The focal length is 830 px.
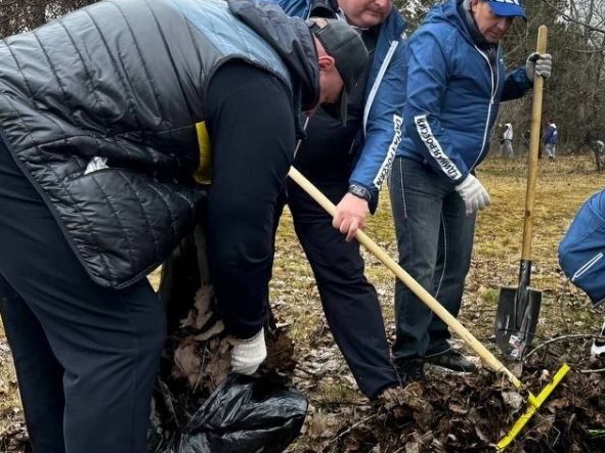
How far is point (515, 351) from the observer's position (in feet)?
13.9

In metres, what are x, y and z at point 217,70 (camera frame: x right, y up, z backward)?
(-0.20, 0.39, -2.07)

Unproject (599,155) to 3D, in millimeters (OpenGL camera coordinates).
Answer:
(8593, 2039, -23115)

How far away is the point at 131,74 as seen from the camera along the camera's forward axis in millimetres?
2050

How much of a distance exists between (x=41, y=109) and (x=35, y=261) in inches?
14.7

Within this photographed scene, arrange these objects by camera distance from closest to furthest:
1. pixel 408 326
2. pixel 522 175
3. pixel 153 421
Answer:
pixel 153 421 < pixel 408 326 < pixel 522 175

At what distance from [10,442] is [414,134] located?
215 cm

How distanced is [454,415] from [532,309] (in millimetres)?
1625

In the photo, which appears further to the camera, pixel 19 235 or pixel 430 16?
pixel 430 16

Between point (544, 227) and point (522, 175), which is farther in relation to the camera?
point (522, 175)

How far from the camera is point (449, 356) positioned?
14.2 ft

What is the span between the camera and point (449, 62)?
155 inches

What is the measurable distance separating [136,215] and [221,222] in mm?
229

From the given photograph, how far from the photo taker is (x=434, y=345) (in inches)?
172

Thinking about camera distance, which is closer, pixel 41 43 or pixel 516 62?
pixel 41 43

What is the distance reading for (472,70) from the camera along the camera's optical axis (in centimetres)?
399

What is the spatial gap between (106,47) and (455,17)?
7.71 ft

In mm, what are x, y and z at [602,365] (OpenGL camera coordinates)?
(1329, -622, -3568)

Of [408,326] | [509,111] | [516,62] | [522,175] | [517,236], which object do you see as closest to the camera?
[408,326]

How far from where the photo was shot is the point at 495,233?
985 cm

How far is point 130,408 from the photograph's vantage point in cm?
222

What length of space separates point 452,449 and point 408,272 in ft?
4.31

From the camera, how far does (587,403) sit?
9.98 ft
